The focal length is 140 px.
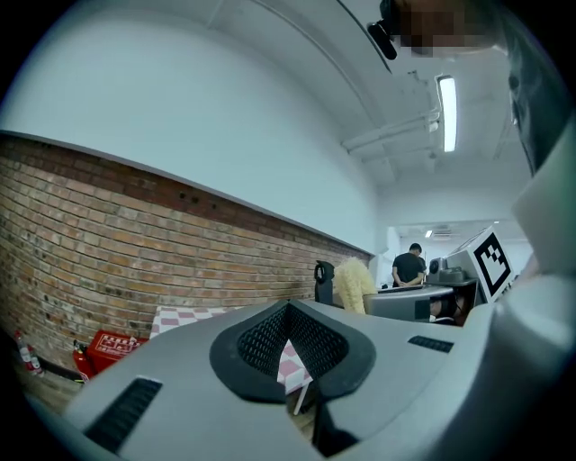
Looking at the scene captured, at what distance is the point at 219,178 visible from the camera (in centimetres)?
65.8

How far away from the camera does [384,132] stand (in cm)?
132.4

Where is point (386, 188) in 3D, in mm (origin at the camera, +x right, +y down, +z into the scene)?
(2300, -956, 2624)

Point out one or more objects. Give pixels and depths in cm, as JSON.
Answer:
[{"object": "scrubber", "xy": [353, 283], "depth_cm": 12.5}, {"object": "person", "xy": [409, 266], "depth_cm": 165.6}]

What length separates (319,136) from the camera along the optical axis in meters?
1.30

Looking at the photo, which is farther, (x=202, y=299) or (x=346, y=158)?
(x=346, y=158)

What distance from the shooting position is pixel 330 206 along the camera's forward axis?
1350mm

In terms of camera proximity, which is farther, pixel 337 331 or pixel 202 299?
pixel 202 299

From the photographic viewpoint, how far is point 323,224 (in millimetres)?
1248

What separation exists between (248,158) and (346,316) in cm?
89.8

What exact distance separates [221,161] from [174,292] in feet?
2.54

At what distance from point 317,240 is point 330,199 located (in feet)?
1.50

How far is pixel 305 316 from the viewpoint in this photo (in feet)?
0.28

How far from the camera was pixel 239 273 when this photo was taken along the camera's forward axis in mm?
856

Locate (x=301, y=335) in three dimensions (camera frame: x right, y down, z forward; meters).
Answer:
(0.011, 0.078, 0.086)

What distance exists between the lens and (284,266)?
1.11 metres

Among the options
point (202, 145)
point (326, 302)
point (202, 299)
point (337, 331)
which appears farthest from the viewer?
point (326, 302)

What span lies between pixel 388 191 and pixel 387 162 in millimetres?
763
